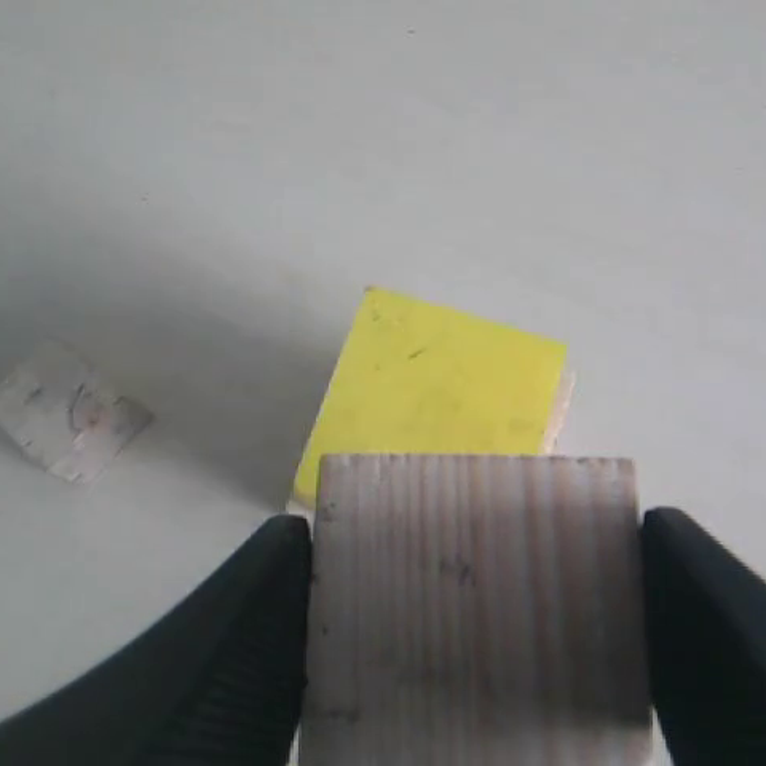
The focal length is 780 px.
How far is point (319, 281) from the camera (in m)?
0.37
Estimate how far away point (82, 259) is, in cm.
37.1
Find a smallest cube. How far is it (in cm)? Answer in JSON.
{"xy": [72, 423], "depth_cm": 30.9}
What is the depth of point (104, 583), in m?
0.33
